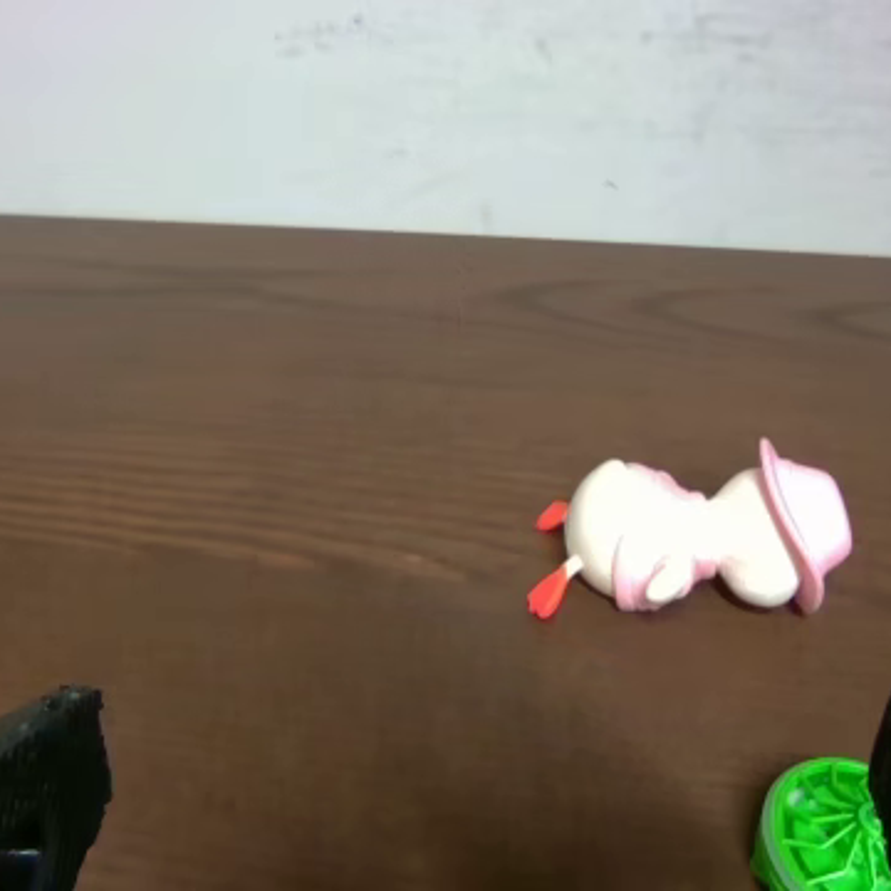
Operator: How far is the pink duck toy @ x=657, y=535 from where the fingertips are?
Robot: Approx. 213 millimetres.
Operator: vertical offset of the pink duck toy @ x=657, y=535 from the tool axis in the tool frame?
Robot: Down: 89 millimetres.
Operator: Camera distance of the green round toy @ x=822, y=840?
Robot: Approx. 218 millimetres.
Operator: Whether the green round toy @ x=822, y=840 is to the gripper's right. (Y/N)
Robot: Y.
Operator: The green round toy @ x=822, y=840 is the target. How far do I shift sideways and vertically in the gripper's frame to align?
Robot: Right: 95 millimetres, down: 121 millimetres.
